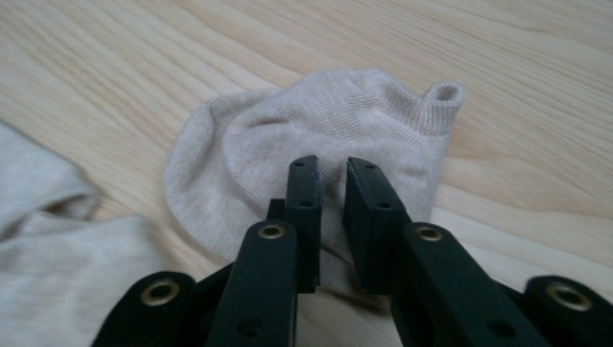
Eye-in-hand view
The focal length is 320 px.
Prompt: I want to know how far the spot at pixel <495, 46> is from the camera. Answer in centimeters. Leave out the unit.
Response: 16.3

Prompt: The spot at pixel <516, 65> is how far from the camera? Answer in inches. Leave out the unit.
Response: 6.2

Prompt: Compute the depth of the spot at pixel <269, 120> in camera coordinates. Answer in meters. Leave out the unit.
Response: 0.109

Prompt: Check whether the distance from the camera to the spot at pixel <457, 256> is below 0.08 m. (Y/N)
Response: Y

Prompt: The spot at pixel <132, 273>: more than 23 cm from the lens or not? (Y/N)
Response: N

